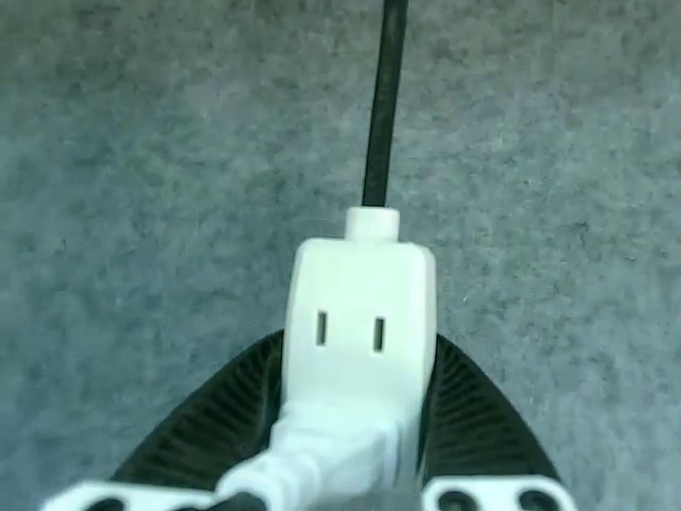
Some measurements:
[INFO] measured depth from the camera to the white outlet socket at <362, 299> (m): 0.105
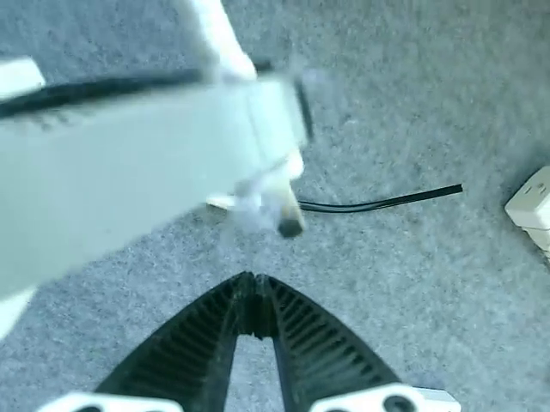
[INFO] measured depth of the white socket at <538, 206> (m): 0.260
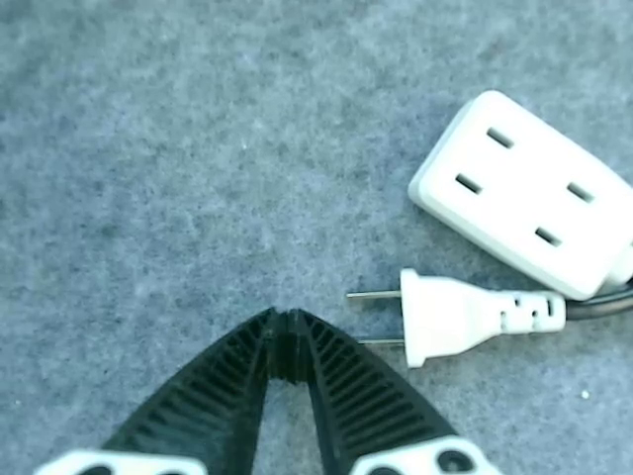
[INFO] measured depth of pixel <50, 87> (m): 0.122
